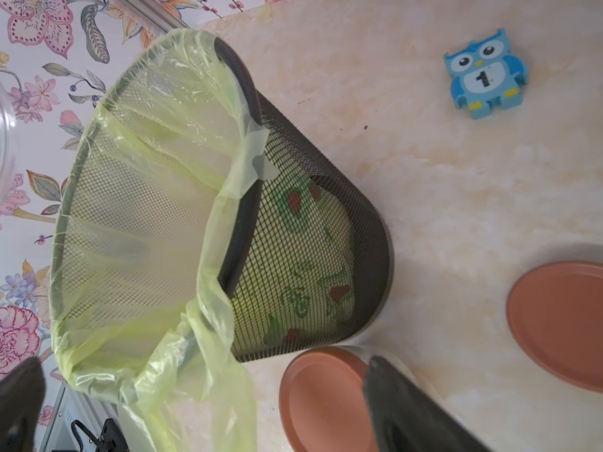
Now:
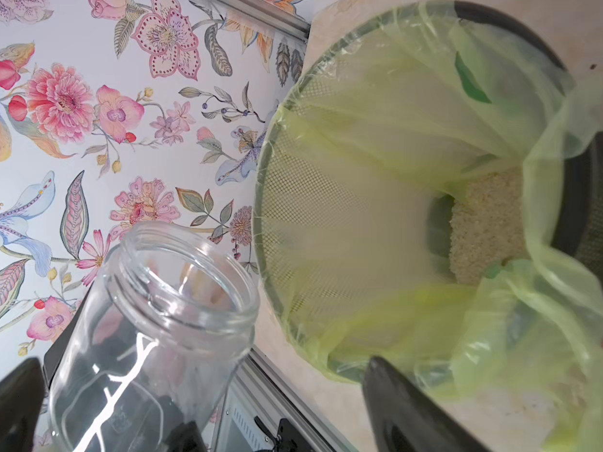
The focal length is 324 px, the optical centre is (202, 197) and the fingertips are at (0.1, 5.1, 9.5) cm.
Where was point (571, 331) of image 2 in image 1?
[208, 354]
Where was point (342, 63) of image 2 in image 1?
[151, 73]
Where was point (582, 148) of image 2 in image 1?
[247, 192]
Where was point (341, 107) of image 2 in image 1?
[158, 118]
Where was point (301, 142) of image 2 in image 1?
[120, 144]
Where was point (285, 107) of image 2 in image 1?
[103, 106]
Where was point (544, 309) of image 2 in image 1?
[196, 334]
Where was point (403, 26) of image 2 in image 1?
[188, 51]
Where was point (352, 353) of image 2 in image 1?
[104, 364]
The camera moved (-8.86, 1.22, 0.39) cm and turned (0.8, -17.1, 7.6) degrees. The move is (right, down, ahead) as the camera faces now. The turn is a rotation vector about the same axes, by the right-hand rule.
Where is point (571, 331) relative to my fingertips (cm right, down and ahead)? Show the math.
Same point in image 1: (208, 354)
Lens distortion: small
Without the rotation = (208, 354) rotated by (-0.8, 17.1, -7.6) degrees = (332, 361)
Shift in x = 332 - 571 = -239 px
Pixels from centre = 332 - 202 = 130 px
Depth = (focal length × move right - pixels from centre × move ahead) / shift = (324 × (-8.86) - 130 × 0.39) / (-239) = (-2870.64 - 50.7) / (-239) = -2921.34 / (-239) = 12.2 cm
Right of the camera ≈ 13.9 cm
Down from the camera ≈ 4.7 cm
From the fingertips = (right, down, depth) - fingertips = (13.9, 4.7, 12.2) - (0.1, 5.1, 9.5) = (13.8, -0.4, 2.7) cm
Would the fingertips close on that exact spot? no
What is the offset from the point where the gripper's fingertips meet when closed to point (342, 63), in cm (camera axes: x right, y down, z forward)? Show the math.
Same point in image 1: (151, 73)
Lens distortion: small
Without the rotation = (151, 73) rotated by (-0.8, 17.1, -7.6) degrees = (233, 81)
Shift in x = 233 - 342 = -109 px
Pixels from centre = 233 - 202 = 31 px
Depth = (focal length × move right - pixels from centre × move ahead) / shift = (324 × (-8.86) - 31 × 0.39) / (-109) = (-2870.64 - 12.09) / (-109) = -2882.73 / (-109) = 26.4 cm
Right of the camera ≈ 11.4 cm
Down from the camera ≈ -10.1 cm
From the fingertips = (right, down, depth) - fingertips = (11.4, -10.1, 26.4) - (0.1, 5.1, 9.5) = (11.3, -15.2, 16.9) cm
Would the fingertips close on that exact spot? no
